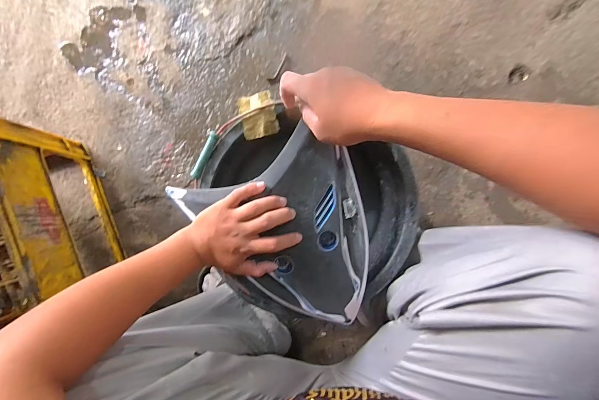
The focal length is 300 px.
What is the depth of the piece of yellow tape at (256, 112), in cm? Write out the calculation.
Endpoints: (259, 91), (259, 138)
Physical size ~ 7.0 cm
Size in pixels = 138 - 91 = 47 px
Distance from the camera = focal length * physical size / size in pixels = 300 * 7.0 / 47 = 44.7 cm
